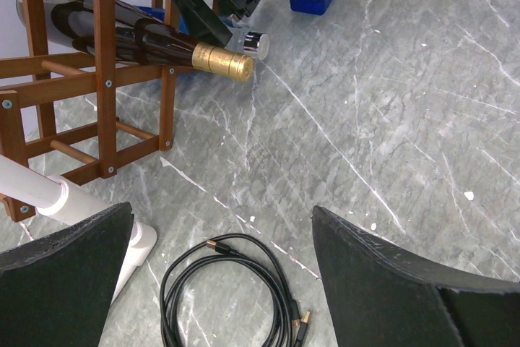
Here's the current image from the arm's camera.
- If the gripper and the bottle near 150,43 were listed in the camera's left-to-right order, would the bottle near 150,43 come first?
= yes
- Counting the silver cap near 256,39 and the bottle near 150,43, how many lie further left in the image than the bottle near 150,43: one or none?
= none
